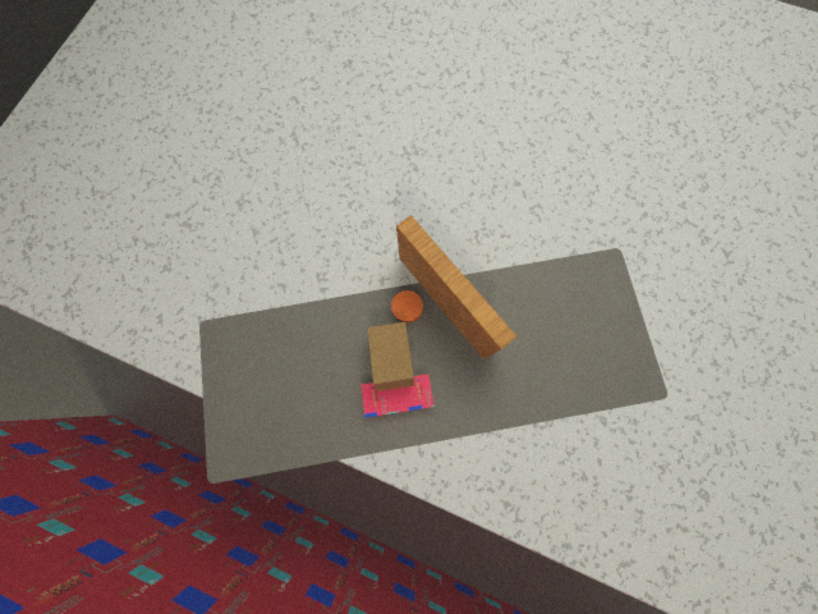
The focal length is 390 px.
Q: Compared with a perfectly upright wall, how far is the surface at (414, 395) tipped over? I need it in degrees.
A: 90
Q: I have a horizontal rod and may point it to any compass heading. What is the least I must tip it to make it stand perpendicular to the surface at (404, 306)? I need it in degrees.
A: 90
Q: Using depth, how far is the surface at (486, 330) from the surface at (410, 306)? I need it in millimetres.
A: 142
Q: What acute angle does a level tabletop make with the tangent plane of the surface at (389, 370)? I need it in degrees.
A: 13
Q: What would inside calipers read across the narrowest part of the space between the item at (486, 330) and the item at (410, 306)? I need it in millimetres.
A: 15
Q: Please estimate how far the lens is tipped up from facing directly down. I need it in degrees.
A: 13
